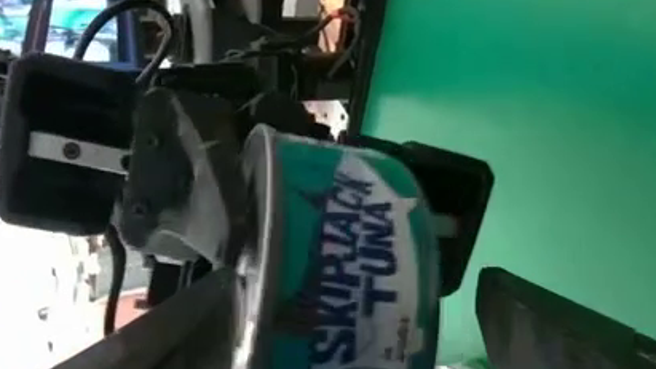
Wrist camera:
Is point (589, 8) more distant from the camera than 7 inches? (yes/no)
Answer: yes
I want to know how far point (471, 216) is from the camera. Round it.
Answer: About 9 inches from the camera.
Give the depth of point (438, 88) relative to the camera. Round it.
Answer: Its depth is about 19 inches.
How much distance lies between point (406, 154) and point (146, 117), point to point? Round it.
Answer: About 4 inches.
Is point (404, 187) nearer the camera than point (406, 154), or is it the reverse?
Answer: It looks like point (404, 187) is nearer.
